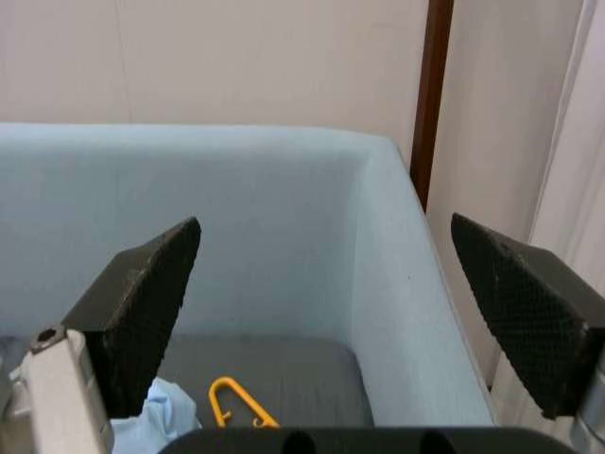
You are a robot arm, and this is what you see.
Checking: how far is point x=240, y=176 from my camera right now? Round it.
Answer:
27 inches
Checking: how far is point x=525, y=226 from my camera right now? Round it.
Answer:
36 inches
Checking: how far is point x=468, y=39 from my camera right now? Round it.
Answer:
30 inches
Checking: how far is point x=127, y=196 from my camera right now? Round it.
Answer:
27 inches
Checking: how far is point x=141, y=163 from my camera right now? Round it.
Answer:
27 inches
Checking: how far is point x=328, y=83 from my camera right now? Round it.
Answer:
31 inches
